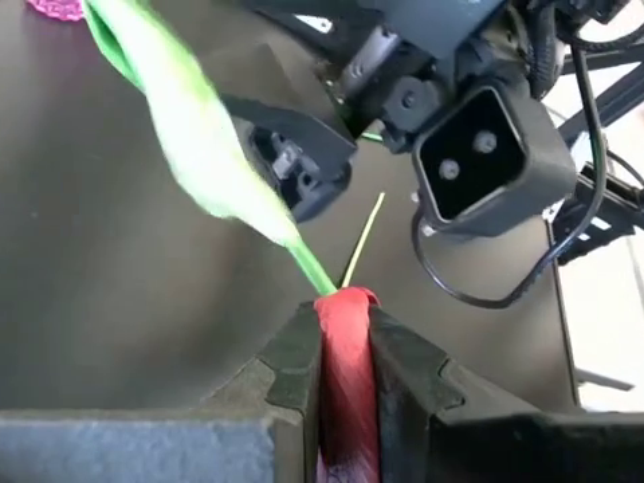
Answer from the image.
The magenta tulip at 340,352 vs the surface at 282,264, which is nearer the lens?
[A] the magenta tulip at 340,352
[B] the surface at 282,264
[A] the magenta tulip at 340,352
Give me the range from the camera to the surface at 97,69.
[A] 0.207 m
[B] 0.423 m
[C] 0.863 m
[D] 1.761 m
[B] 0.423 m
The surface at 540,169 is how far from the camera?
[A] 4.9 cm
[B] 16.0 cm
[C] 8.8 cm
[B] 16.0 cm
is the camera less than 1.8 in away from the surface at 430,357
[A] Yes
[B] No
[B] No
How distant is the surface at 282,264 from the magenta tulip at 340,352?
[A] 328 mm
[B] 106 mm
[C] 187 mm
[A] 328 mm
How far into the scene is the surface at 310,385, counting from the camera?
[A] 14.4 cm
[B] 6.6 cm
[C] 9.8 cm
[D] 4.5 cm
[B] 6.6 cm
